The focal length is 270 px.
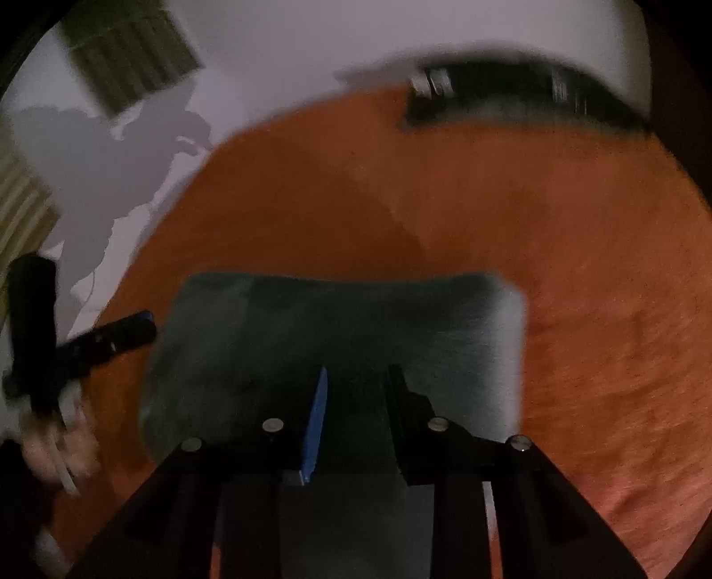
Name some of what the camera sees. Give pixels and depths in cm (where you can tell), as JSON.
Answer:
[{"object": "garment", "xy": [334, 334]}, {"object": "blanket", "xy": [579, 267], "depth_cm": 20.3}, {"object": "ribbed vent", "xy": [129, 54]}]

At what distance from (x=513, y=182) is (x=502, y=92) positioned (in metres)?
0.233

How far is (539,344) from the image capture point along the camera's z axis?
19.1 centimetres

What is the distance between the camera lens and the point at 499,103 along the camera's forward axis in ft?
1.142

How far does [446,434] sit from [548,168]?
38.6 cm

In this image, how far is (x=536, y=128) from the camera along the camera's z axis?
32.8cm

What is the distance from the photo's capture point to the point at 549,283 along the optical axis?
0.212 m

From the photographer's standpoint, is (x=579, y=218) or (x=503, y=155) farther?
(x=503, y=155)

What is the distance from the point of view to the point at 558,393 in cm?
16.4

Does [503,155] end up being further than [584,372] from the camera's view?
Yes

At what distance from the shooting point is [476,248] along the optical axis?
26.4 cm

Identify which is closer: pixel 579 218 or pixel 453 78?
pixel 579 218

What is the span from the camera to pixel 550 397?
0.165 metres

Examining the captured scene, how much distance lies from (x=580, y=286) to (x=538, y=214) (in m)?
0.102

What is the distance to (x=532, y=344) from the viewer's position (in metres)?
0.193

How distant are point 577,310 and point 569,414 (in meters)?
0.095

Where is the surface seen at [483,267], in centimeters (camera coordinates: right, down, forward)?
(12.8, -3.1, 25.0)

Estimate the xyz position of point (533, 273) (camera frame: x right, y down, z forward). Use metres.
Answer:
(0.173, -0.024, 0.224)
